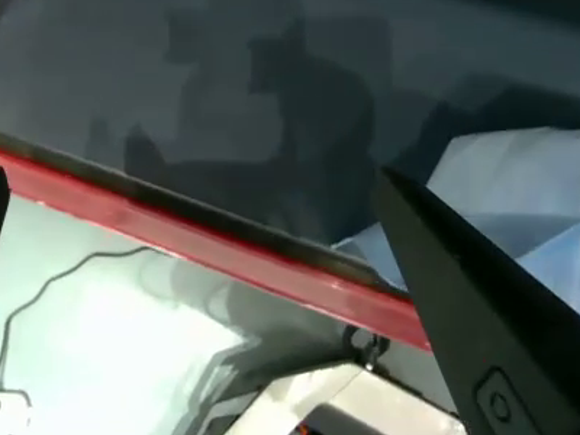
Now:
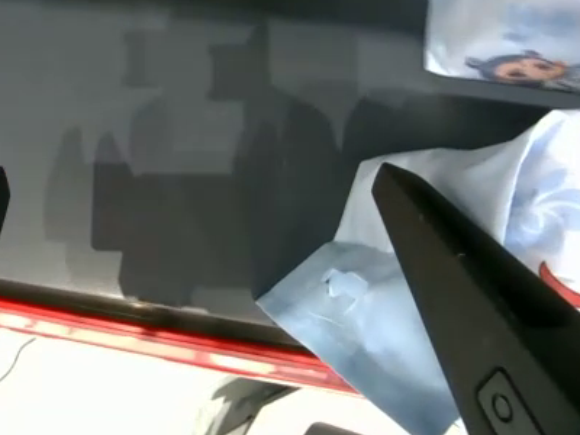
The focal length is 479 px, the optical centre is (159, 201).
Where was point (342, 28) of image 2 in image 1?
[532, 16]
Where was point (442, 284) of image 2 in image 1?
on the gripper
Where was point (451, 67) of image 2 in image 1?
out of view
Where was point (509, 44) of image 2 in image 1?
out of view
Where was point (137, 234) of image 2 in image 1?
[295, 174]
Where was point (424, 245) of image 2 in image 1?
on the gripper
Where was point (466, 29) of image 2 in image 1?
out of view
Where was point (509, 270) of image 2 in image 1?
on the gripper
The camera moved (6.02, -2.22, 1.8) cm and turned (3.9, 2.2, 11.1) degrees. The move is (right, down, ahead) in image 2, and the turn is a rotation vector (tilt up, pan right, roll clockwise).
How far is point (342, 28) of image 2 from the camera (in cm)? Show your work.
Match in image 1: (532, 16)
Lens distortion: small
Without the rotation = (532, 16) rotated by (-3.9, -2.2, -11.1) degrees = (457, -6)
Disparity in x = 457 − 342 = 115 px
Pixels from centre = 457 − 159 = 298 px
Depth = (focal length × move right − pixels from centre × move ahead) / disparity = (479 × 6.02 − 298 × 1.8) / 115 = (2883.58 − 536.4) / 115 = 2347.18 / 115 = 20.4 cm
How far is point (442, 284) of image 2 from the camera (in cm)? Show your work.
Match in image 1: it moves with the camera, so can't triangulate
Depth by eye ≈ 9.5 cm
